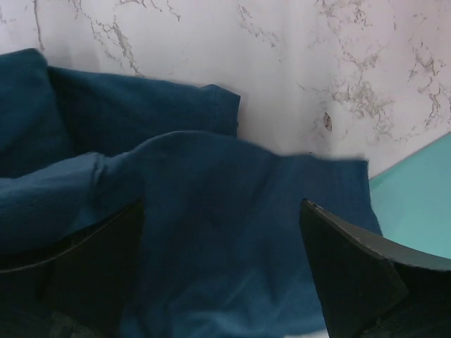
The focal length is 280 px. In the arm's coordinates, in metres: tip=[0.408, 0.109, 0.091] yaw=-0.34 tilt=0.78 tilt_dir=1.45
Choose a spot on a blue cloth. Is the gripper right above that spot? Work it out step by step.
Blue cloth: pixel (224, 271)
Where the gripper would land: (237, 189)
Offset right in the image: about -0.010 m
Offset up in the image: about -0.065 m
Image right, in the arm's axes = (cos(yaw), sin(yaw)) = (cos(-0.34), sin(-0.34)) = (0.943, -0.333)
Image up, in the arm's axes = (-sin(yaw), cos(yaw)) = (0.333, 0.943)
Move = offset right * image right + offset up * image up = -0.010 * (0.943, -0.333) + (-0.065) * (0.333, 0.943) = (-0.031, -0.058) m
Target = tip + move = (0.408, 0.109) + (-0.031, -0.058) = (0.377, 0.051) m
Length of the move = sqrt((-0.031)^2 + (-0.058)^2) = 0.066 m
Lined up (within 0.02 m)? 0.066 >= 0.02, so no
